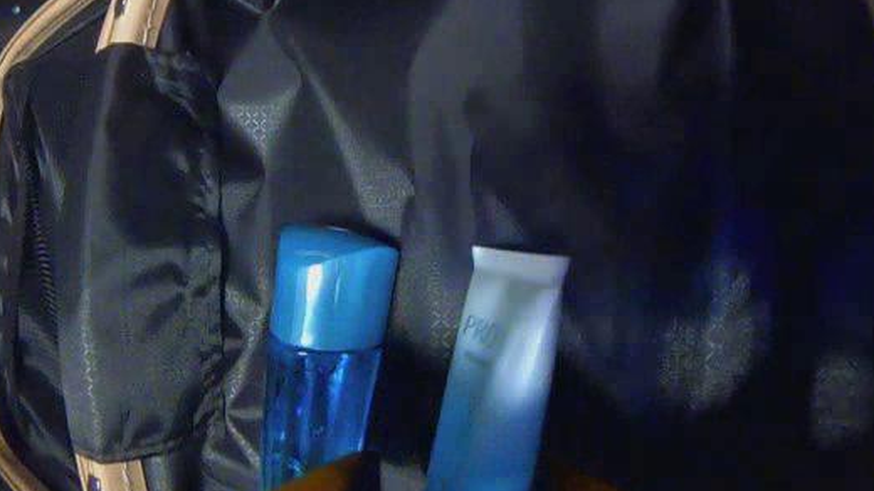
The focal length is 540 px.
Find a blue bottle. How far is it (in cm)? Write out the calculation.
Position in the image: (326, 364)
Edges: (268, 357), (379, 369)
Apparent size = sqrt((379 - 268)^2 + (369 - 357)^2) = 112 px
True size ≈ 3.3 cm
Depth = focal length * true size / apparent size = 540 * 3.3 / 112 = 15.9 cm
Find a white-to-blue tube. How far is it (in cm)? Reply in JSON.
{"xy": [486, 439], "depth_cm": 12.0}
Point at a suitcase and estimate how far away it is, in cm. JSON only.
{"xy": [545, 37], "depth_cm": 15.1}
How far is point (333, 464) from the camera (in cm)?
13.0
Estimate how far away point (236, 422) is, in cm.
18.5
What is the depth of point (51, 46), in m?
0.267
